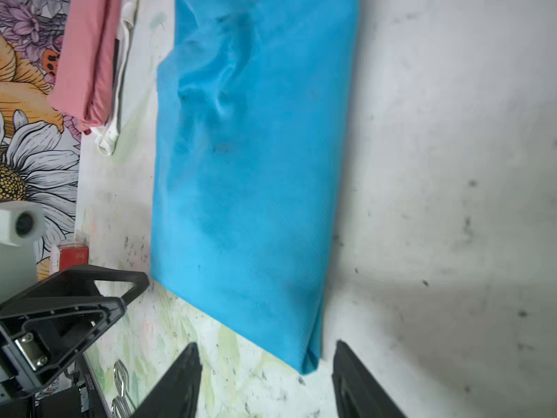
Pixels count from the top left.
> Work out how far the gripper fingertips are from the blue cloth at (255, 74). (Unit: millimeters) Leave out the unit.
136
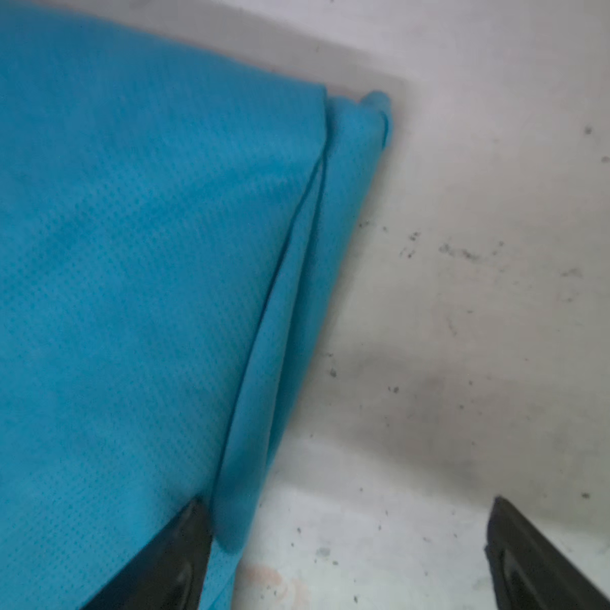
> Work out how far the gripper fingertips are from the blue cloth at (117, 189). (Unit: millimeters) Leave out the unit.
97
